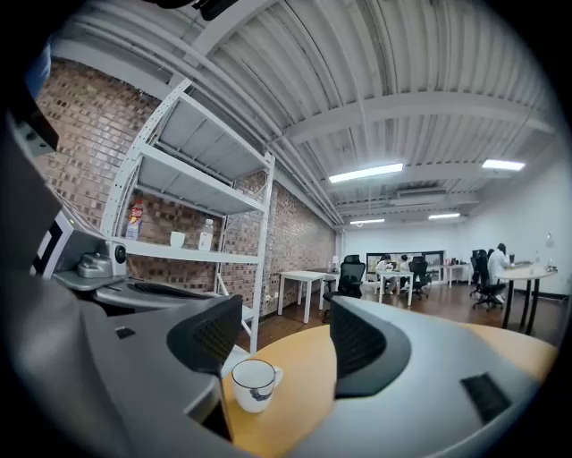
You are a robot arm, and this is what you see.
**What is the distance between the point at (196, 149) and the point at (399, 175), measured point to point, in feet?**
10.8 ft.

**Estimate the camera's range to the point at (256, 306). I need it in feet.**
3.1 ft.

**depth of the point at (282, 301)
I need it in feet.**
6.9 ft.

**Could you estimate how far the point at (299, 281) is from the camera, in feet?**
8.9 ft.

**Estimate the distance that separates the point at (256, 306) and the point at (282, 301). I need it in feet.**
4.3 ft.

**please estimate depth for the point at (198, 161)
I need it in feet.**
3.5 ft.

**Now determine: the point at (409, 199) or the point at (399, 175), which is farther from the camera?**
The point at (409, 199).

